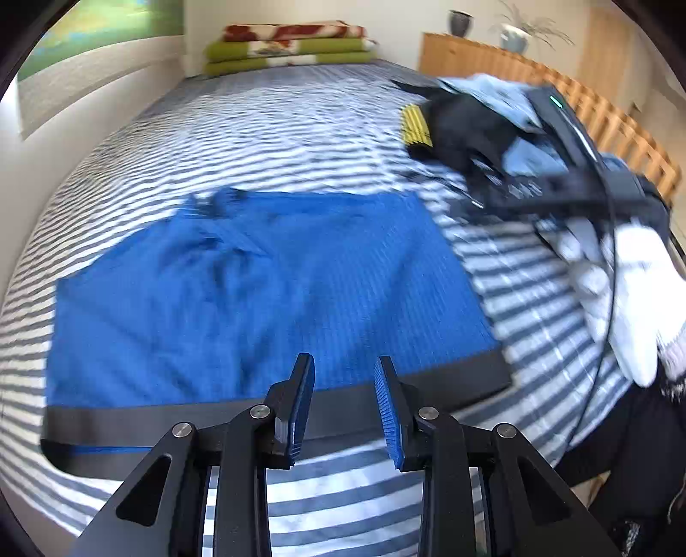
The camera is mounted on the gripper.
Less than 110 millimeters between the lens and the spot at (295, 288)? -> No.
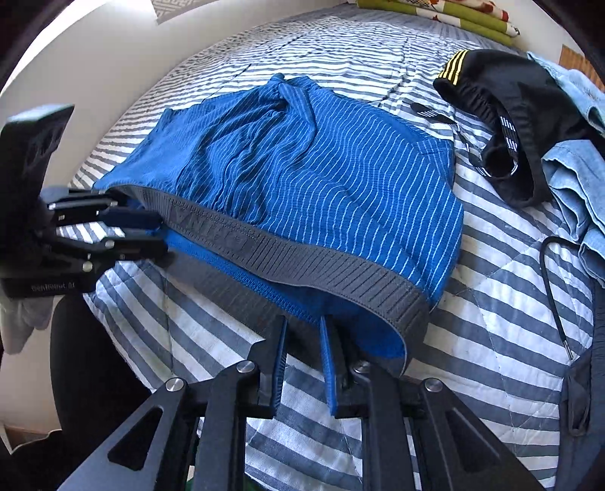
Less than 70 millimeters between the lens and the spot at (380, 227)? -> No.
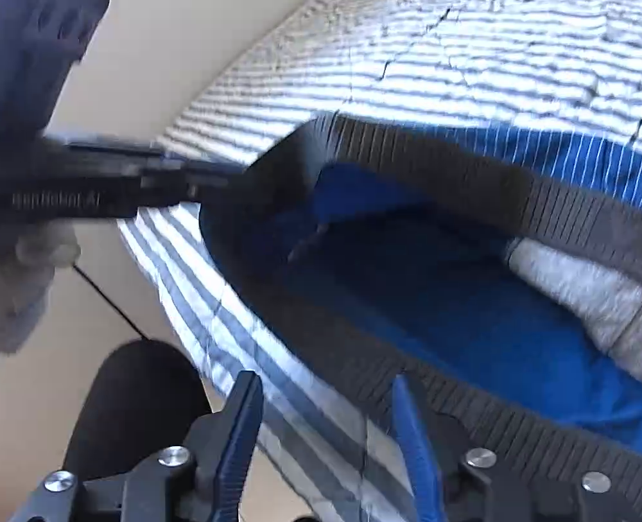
Less than 200 millimeters between the lens and the spot at (393, 487)? -> Yes.
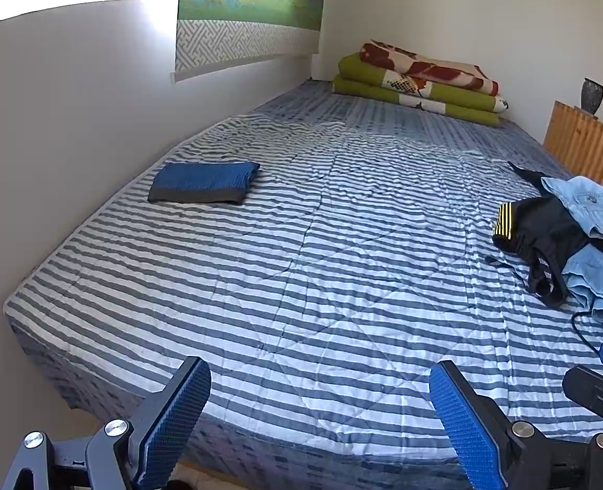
Less than 1000 millimeters between the lens and the spot at (137, 219)? -> Yes.
